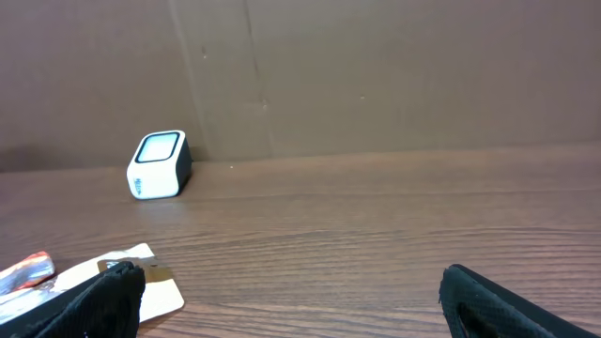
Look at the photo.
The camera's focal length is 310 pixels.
From where the picture was taken, the surface at x=271, y=207 is about 47.6 cm away.
The direct distance between the brown wall at pixel x=376, y=75 and the scanner at pixel x=158, y=163 works out to 42.0 cm.
The depth of the surface at x=381, y=71 is 54.9 cm.
The surface at x=450, y=275 is at a depth of 9.1 cm.
The z-distance from the camera to the scanner at pixel x=158, y=163 is 53.2 cm.
